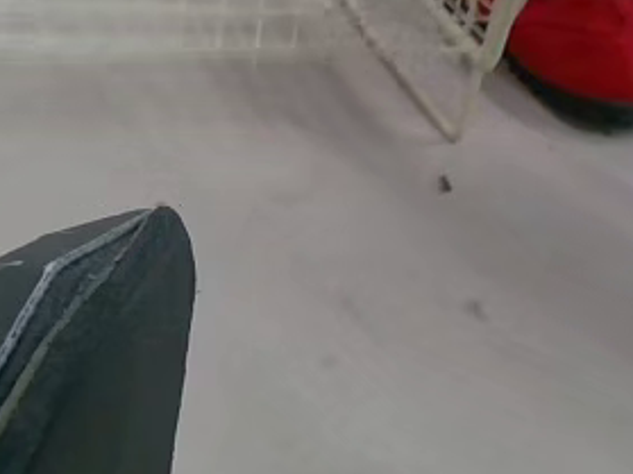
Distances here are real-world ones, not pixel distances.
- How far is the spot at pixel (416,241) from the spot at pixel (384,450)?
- 8.1 centimetres.
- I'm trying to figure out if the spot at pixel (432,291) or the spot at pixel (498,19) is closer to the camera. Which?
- The spot at pixel (432,291).
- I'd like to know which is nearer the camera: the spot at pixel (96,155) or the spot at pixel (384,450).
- The spot at pixel (384,450).
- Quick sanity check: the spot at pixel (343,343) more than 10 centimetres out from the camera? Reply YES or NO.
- YES.
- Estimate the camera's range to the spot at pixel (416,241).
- 27.0 centimetres.
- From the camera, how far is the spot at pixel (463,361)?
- 23.2 centimetres.
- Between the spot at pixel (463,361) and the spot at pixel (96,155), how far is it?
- 12.5 centimetres.
